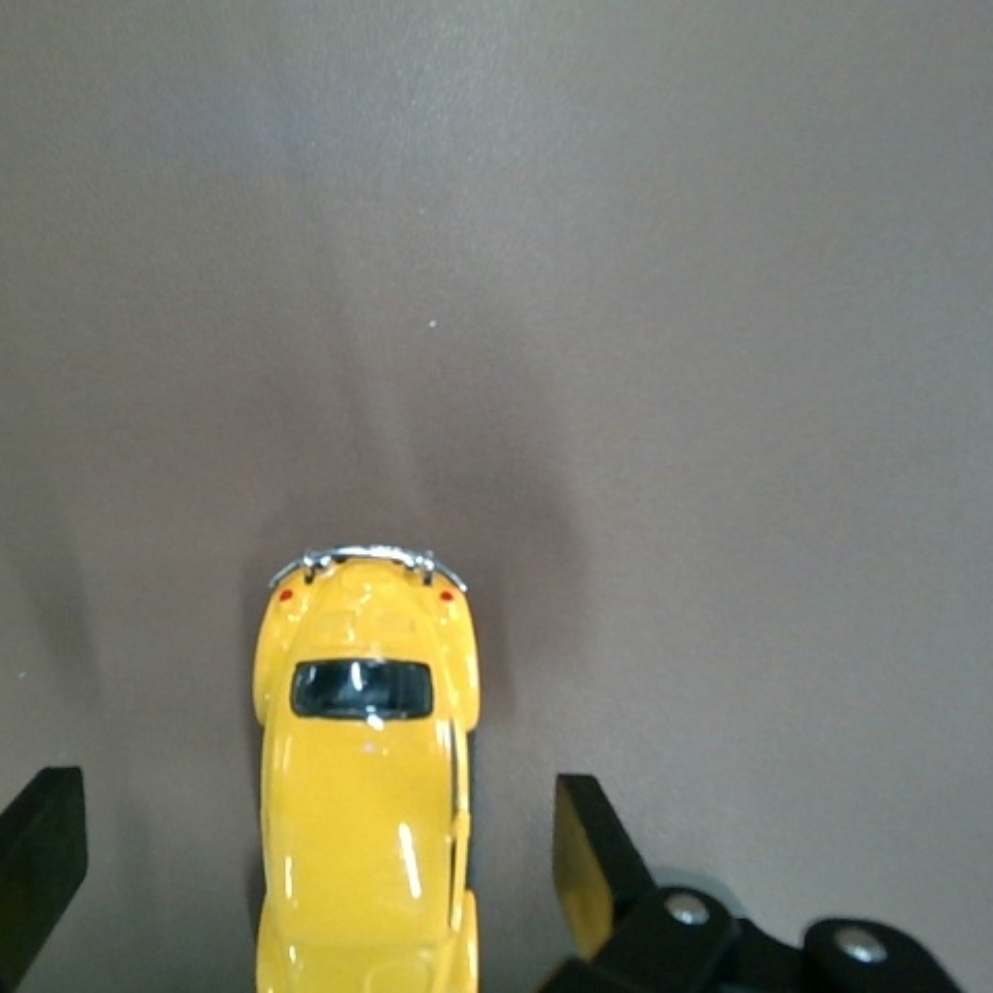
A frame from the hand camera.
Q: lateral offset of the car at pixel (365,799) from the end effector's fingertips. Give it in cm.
Right by 0.8 centimeters
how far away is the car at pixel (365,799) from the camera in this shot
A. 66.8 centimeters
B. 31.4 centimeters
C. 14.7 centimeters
C.
